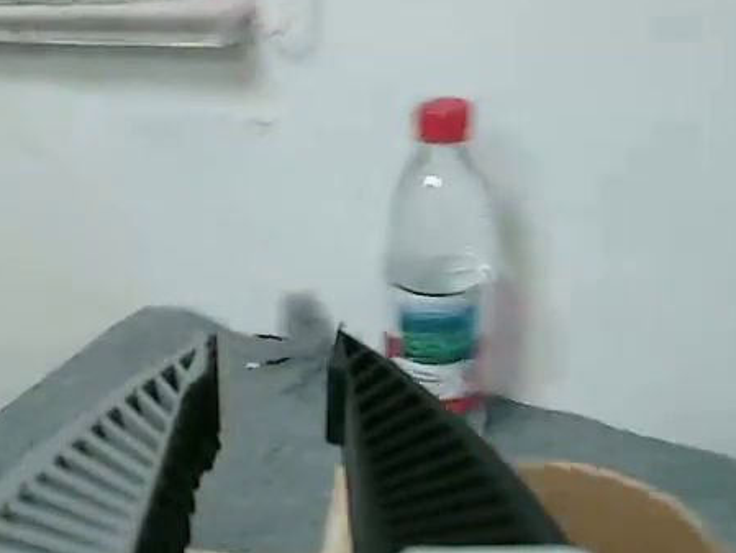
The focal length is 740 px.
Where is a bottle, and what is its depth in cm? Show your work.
Position in the image: (440, 260)
Opposite edges: (385, 260), (493, 267)
Span in the image = √((493 − 385)² + (267 − 260)²) = 108 px
True span ≈ 6.1 cm
Depth = focal length × true span ÷ span in the image = 740 × 6.1 ÷ 108 = 41.8 cm
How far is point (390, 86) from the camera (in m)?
0.482
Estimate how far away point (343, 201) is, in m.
0.529
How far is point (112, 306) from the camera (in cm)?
69.2
